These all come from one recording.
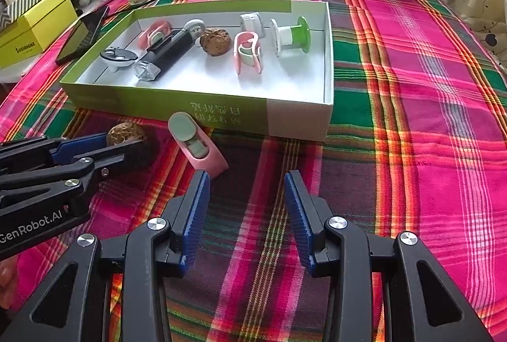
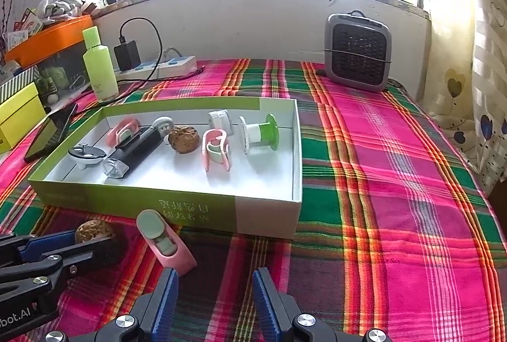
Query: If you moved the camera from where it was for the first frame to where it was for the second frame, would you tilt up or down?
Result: up
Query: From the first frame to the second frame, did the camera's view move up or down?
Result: up
